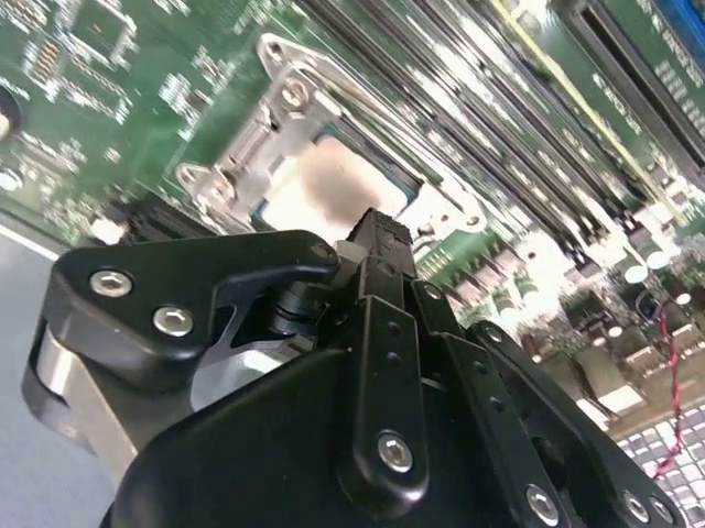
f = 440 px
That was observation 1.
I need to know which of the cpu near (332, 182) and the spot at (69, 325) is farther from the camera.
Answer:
the cpu near (332, 182)
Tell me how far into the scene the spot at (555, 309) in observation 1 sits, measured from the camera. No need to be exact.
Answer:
0.20 meters
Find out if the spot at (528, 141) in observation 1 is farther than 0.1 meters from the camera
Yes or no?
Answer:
yes
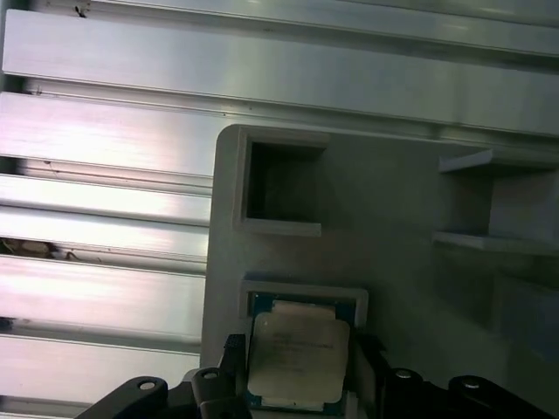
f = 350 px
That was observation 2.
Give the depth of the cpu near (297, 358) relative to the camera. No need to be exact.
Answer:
0.15 meters
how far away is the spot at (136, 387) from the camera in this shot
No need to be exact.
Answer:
0.10 meters
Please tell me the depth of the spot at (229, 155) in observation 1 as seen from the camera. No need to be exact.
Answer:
0.15 meters
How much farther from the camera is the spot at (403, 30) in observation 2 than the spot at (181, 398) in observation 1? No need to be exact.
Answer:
0.10 meters
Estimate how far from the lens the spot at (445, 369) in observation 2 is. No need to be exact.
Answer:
0.17 meters
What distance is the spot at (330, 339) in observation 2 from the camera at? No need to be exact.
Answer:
0.15 meters
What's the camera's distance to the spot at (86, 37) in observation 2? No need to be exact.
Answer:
0.17 meters
